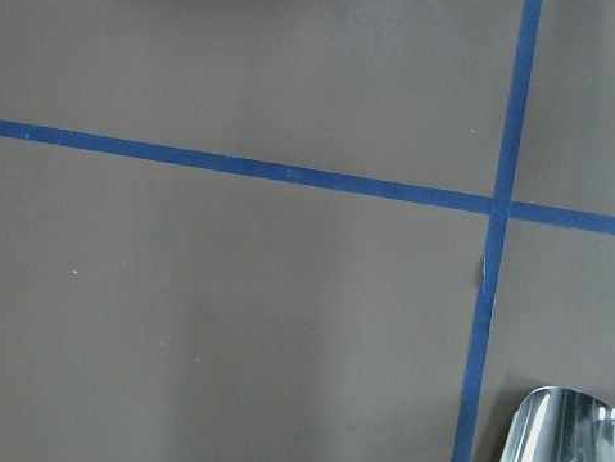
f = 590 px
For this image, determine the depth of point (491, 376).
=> 13.8 inches.
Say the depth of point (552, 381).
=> 13.7 inches.
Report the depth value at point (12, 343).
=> 14.4 inches.
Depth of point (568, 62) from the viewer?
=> 13.7 inches.
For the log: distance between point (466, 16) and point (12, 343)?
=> 13.5 inches.
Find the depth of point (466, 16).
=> 13.8 inches.
